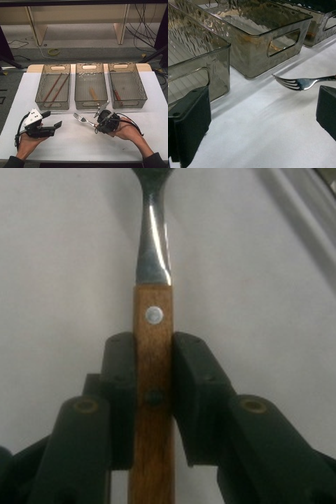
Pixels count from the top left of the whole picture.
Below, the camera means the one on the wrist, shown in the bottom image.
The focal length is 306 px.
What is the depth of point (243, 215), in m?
0.139
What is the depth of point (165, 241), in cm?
9.5
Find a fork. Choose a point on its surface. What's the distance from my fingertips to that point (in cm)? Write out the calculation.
Where the fingertips would meet: at (149, 353), depth ≈ 11.2 cm
Fork: at (153, 342), depth ≈ 8.6 cm
Forward = object depth - fingertip depth = 8.6 - 11.2 = -2.6 cm
Right of the fingertips ≈ -0.1 cm
Down from the fingertips ≈ -0.5 cm
Total distance = √(forward² + right² + down²) = √((-2.6)² + (-0.1)² + (-0.5)²) = 2.6 cm
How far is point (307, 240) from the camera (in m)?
0.137
